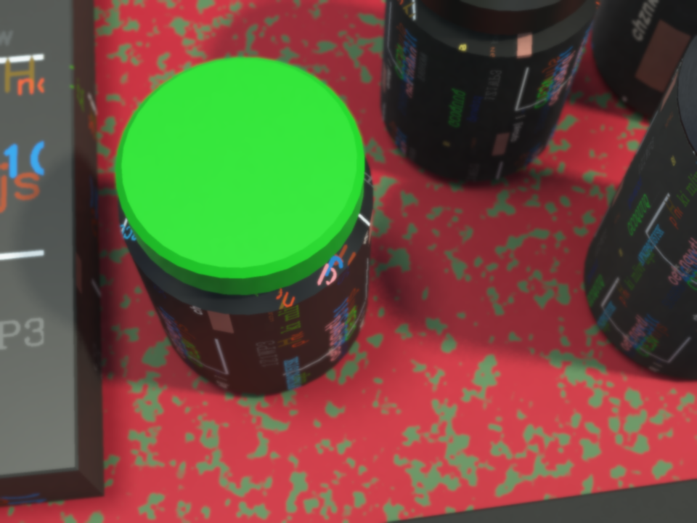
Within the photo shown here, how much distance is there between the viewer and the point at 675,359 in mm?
343

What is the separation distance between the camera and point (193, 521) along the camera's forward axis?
1.126ft

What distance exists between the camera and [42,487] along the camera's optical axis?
32.5cm

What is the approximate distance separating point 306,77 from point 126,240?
63mm

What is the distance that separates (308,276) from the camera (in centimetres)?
28.6

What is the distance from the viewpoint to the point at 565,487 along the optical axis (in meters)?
0.348

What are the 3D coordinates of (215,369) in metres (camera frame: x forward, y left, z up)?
(0.336, 0.040, -0.032)

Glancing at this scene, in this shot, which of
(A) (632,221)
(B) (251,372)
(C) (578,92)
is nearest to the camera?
(A) (632,221)

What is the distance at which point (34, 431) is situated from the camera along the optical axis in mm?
314

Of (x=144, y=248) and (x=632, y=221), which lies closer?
(x=144, y=248)

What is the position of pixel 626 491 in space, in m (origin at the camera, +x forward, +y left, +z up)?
(0.312, -0.078, -0.064)

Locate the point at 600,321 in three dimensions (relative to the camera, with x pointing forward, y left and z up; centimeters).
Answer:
(36.0, -8.1, -1.9)

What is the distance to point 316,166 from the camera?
28.0 centimetres

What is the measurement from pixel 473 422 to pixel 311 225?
11.2cm

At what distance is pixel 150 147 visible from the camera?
0.282 meters

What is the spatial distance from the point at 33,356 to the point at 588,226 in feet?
0.614

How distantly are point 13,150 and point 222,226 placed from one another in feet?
0.357

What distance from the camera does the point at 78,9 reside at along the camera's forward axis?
0.380m

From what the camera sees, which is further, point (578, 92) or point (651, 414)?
point (578, 92)

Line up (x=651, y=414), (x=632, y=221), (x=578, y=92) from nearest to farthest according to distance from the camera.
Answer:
(x=632, y=221) → (x=651, y=414) → (x=578, y=92)

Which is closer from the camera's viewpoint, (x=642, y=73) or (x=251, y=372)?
(x=251, y=372)

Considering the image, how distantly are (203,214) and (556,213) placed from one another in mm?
153

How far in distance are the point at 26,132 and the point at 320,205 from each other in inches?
4.87
